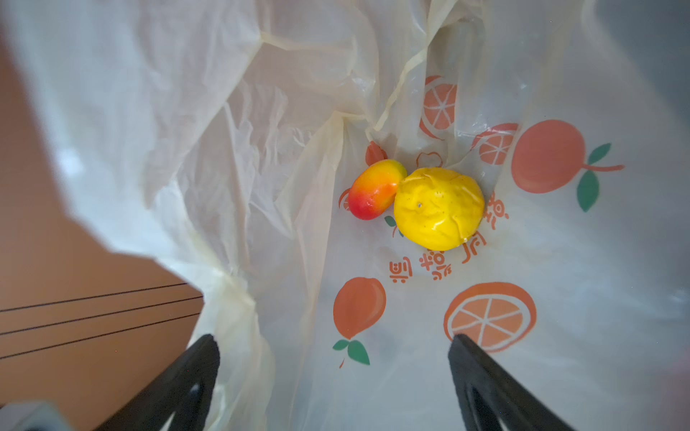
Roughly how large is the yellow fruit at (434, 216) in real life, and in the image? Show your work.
Physical size ≈ 6.6 cm
Edge pixels: (423, 246), (452, 170)
Size in pixels = √((452 - 423)² + (246 - 170)²) = 81 px
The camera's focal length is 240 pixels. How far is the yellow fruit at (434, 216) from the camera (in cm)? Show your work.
Depth = focal length × physical size / size in pixels = 240 × 6.6 / 81 = 19.6 cm
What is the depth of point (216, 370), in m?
0.09
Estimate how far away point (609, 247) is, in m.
0.12
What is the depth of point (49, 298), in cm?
39.0
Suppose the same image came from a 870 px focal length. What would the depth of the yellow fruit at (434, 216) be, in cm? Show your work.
Depth = focal length × physical size / size in pixels = 870 × 6.6 / 81 = 70.9 cm
